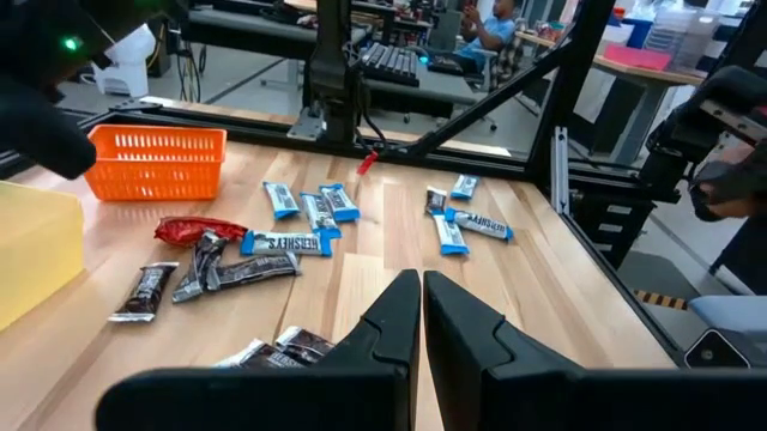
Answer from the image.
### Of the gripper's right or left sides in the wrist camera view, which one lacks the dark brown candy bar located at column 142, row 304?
right

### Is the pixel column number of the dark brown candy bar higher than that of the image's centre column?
no

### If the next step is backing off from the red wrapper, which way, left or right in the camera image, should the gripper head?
right

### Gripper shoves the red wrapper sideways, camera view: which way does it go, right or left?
left

